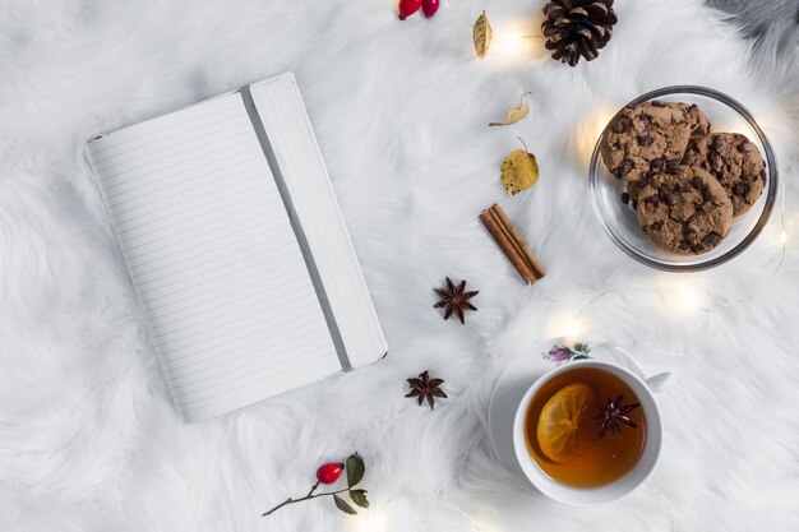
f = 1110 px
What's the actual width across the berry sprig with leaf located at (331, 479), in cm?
Approximately 3.8 centimeters
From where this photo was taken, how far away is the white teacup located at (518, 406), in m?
Approximately 0.718 meters
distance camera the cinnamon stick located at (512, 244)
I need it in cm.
Approximately 78.1 centimeters
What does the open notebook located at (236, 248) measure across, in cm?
Approximately 14.6 centimeters
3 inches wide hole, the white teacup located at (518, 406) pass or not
No
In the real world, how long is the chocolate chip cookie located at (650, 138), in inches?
Approximately 2.9 inches
